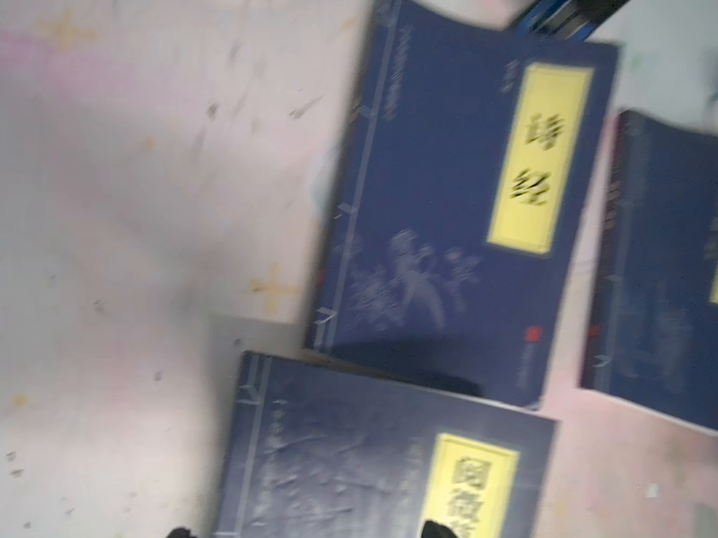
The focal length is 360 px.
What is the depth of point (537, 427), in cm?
14.8
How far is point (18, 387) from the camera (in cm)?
14.7
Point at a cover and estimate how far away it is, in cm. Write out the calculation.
Pixel: (481, 107)
Opposite edges: (343, 172), (576, 226)
Apparent span = √((576 − 343)² + (226 − 172)²) = 239 px
Real span ≈ 12.6 cm
Distance = focal length × real span ÷ apparent span = 360 × 12.6 ÷ 239 = 19.0 cm
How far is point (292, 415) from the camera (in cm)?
15.9
